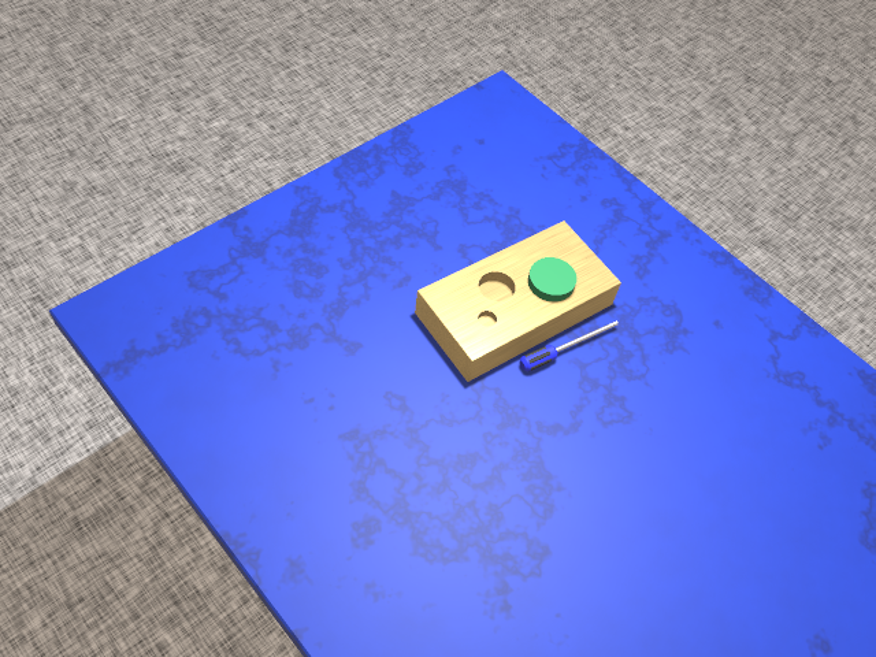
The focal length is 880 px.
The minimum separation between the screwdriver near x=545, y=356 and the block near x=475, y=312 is 0.8 cm.
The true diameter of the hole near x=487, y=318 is 2.0 cm.
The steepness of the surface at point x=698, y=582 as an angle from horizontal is 0 degrees.
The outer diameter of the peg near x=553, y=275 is 5.0 cm.
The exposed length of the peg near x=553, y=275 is 1.2 cm.
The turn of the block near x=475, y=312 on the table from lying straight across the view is 33 degrees.
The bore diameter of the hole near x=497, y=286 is 3.9 cm.
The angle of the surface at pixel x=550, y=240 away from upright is 90 degrees.
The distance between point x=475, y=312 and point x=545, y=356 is 8.5 cm.
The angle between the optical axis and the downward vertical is 34 degrees.
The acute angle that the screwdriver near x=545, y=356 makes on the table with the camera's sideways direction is 29 degrees.
